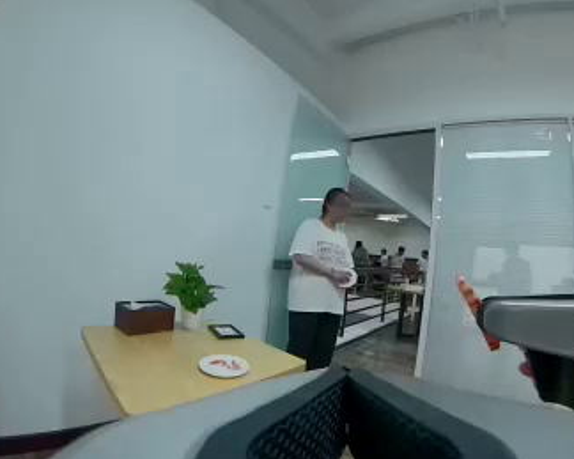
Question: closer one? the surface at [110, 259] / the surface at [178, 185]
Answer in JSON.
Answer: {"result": "surface at [110, 259]"}

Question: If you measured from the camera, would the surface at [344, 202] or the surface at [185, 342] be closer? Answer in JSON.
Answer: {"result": "surface at [185, 342]"}

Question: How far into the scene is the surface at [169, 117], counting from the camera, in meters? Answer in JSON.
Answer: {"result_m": 1.40}

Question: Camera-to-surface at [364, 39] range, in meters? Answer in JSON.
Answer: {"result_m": 2.54}

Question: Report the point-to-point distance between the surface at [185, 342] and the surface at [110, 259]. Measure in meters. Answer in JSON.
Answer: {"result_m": 0.62}

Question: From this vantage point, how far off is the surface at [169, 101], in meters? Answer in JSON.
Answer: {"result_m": 1.38}

